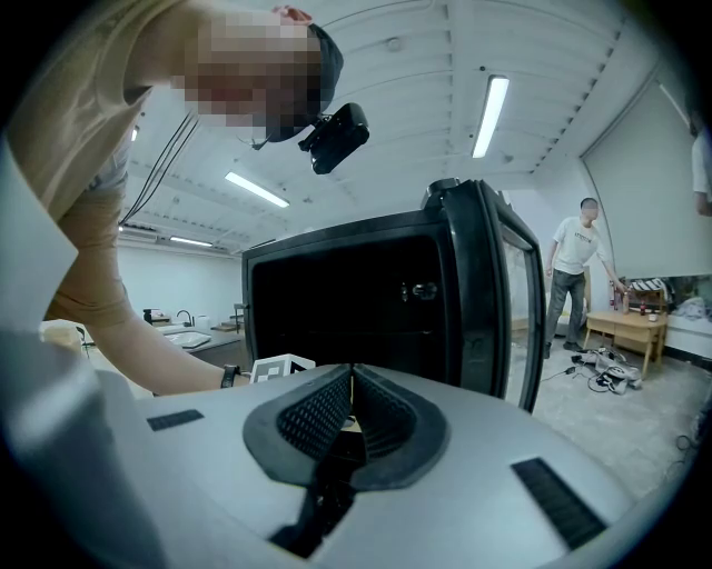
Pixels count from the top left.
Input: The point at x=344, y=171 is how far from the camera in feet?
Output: ~8.0 feet
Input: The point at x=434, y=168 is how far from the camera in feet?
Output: ~7.7 feet
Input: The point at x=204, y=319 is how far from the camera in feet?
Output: ~13.1 feet
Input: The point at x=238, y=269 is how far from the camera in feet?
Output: ~16.7 feet
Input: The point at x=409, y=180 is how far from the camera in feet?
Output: ~9.0 feet
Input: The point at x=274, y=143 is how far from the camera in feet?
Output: ~5.4 feet
